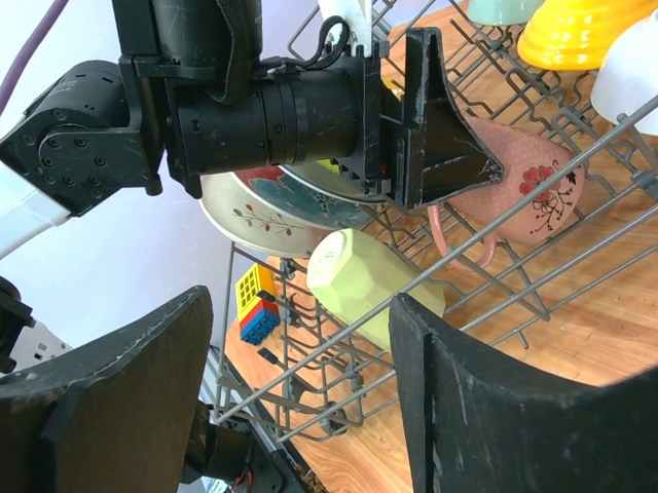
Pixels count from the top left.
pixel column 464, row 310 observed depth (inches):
17.5
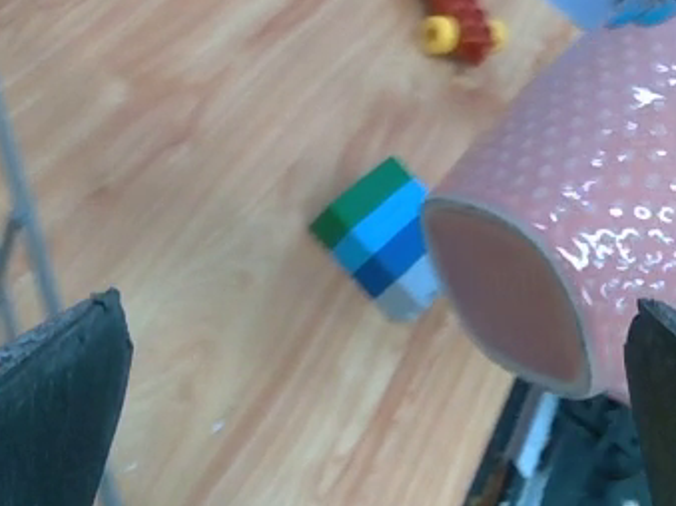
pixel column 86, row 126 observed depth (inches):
19.1
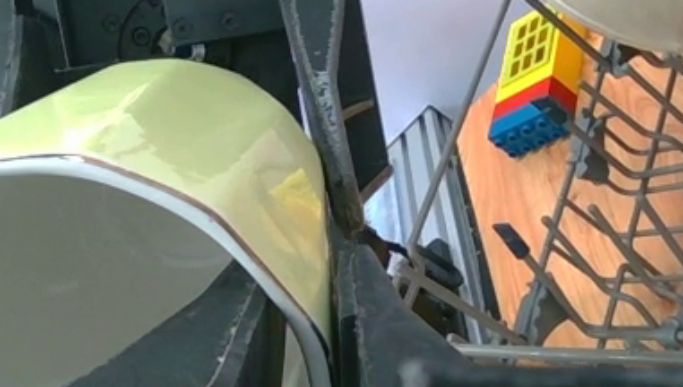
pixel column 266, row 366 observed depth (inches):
4.5
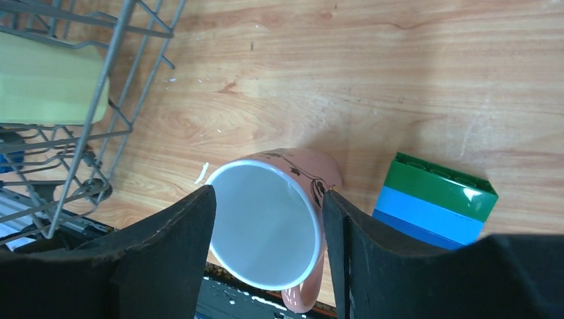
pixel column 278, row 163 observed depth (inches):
6.2
